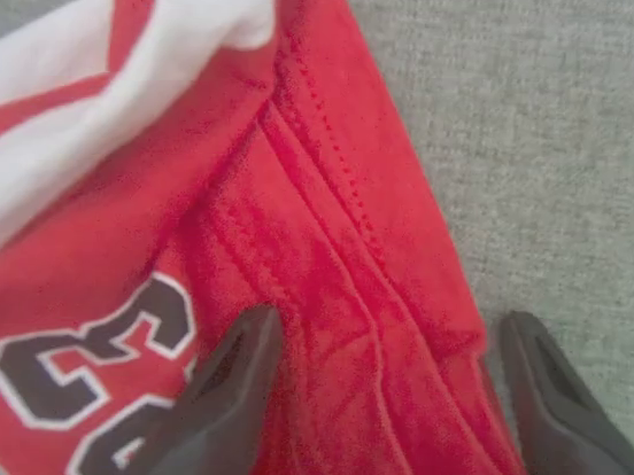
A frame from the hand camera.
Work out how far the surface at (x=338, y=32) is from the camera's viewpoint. about 11.8 centimetres
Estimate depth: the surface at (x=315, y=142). about 11.2 centimetres
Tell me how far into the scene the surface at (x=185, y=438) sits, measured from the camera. about 7.6 centimetres
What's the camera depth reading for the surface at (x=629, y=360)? about 9.3 centimetres
